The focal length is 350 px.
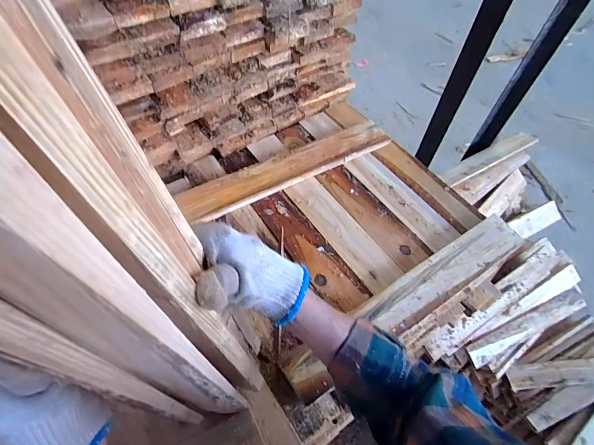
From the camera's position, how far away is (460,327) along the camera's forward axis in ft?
3.600

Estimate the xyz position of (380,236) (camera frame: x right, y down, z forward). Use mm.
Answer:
(154, 26, 630)

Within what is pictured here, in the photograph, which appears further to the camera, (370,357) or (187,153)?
(187,153)

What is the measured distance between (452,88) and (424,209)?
291 millimetres

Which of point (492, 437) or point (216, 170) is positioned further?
point (216, 170)

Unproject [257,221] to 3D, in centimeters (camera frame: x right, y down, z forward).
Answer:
(-7.3, -0.2, 64.5)

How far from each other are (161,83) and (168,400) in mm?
466

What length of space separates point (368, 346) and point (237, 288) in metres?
0.152

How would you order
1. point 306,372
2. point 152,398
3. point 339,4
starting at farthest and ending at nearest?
point 339,4, point 306,372, point 152,398

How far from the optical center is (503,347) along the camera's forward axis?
1.161 metres

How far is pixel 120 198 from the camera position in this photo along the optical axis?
165 millimetres

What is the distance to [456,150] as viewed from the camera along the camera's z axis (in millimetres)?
2665

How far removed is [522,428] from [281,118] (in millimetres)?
1295

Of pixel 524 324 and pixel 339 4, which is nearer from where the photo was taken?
pixel 339 4

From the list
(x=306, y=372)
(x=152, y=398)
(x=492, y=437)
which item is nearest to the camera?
(x=492, y=437)

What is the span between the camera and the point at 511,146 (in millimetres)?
1233

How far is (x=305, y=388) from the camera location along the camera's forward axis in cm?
46.6

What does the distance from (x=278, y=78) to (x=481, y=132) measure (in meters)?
0.866

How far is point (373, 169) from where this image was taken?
0.731m

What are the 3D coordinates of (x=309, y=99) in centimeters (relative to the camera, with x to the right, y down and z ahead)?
(2.9, -28.3, 79.7)

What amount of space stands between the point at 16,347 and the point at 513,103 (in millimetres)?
1314

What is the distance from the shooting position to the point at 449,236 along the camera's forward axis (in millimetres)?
638

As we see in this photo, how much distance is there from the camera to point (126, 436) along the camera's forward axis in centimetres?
44.4
